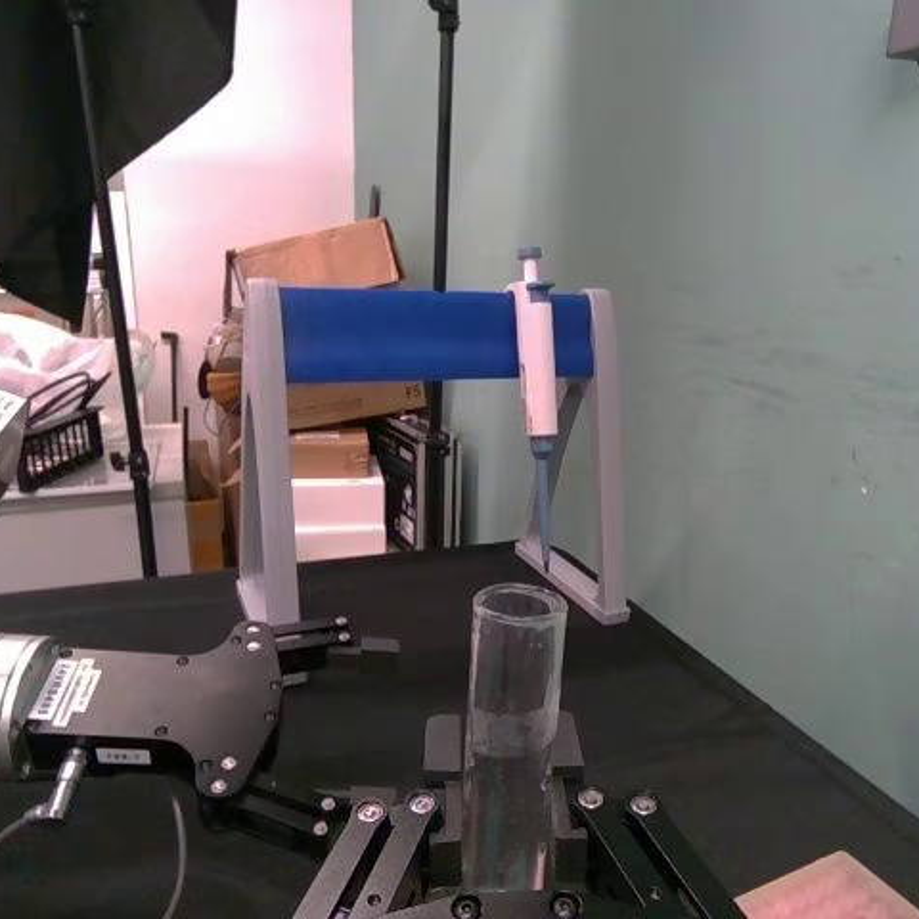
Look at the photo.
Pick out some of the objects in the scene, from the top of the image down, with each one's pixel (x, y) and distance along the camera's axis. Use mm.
- black light stand: [448, 33], 972 mm
- cardboard box: [360, 253], 1710 mm
- blue and gray rack: [291, 334], 529 mm
- black basket: [54, 448], 1165 mm
- cardboard box: [337, 452], 1767 mm
- cardboard box: [203, 500], 2078 mm
- white box: [316, 502], 1709 mm
- white box: [311, 542], 1719 mm

